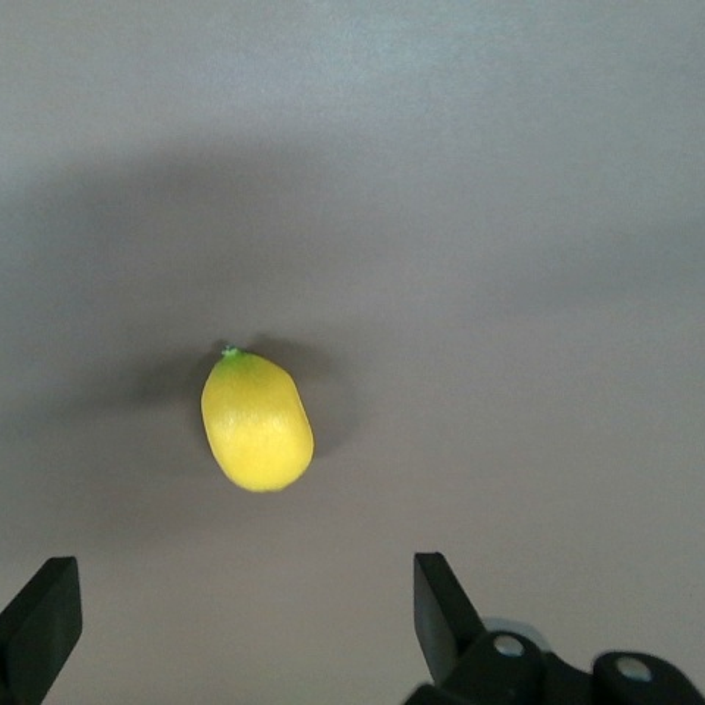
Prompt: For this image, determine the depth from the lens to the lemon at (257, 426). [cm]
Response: 31.4 cm, roughly.

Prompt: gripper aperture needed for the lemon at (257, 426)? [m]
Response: Something like 0.056 m.

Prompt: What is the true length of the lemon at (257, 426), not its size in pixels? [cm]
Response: 8.9 cm, roughly.

